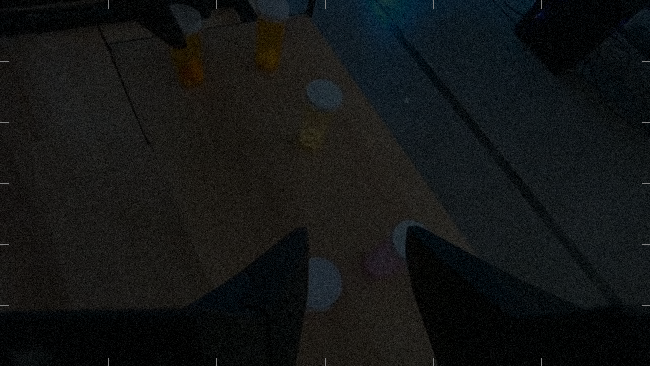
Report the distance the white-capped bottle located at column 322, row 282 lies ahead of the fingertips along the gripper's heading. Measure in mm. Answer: 47 mm.
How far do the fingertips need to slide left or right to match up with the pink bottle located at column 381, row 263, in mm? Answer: Right by 25 mm.
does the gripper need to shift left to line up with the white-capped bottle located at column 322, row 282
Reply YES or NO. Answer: YES.
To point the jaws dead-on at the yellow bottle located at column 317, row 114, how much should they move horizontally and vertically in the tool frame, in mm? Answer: Left by 22 mm, up by 19 mm.
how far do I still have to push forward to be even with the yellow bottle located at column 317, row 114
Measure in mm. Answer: 146 mm.
